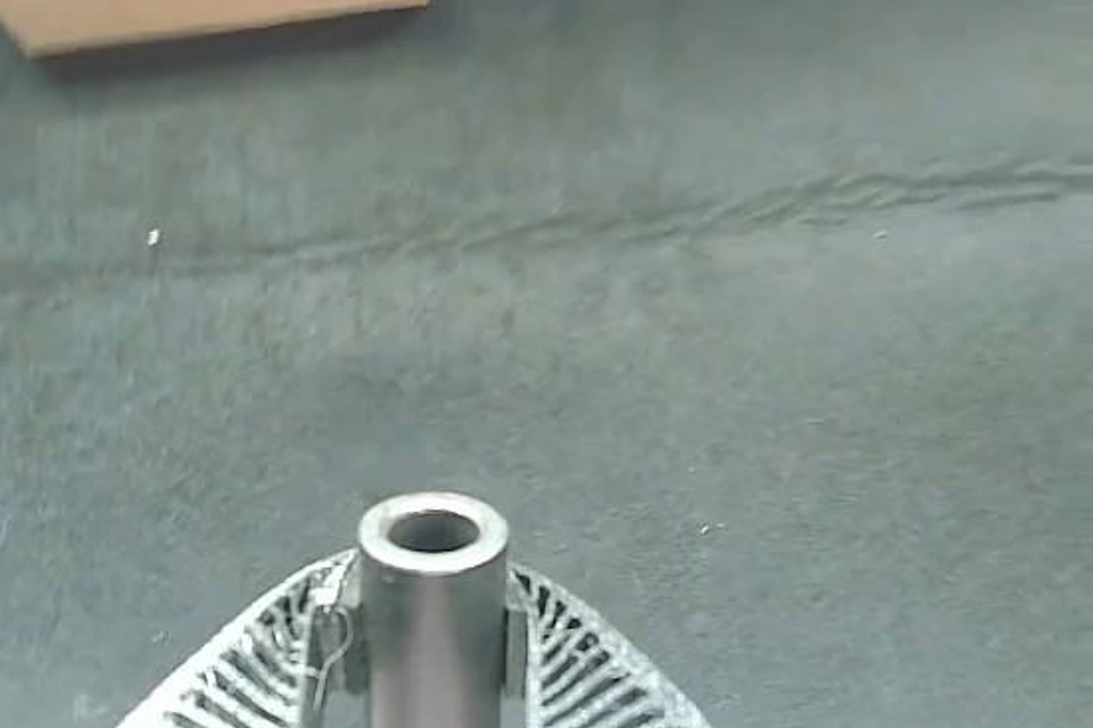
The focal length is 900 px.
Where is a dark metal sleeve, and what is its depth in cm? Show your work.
Location: (429, 633)
Edge pixels: (364, 642), (506, 642)
Apparent size = 506 - 364 = 142 px
Real size ~ 2.0 cm
Distance = focal length * real size / apparent size = 900 * 2.0 / 142 = 12.7 cm
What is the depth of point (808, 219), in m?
0.318
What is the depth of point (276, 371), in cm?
31.2
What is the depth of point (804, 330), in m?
0.308
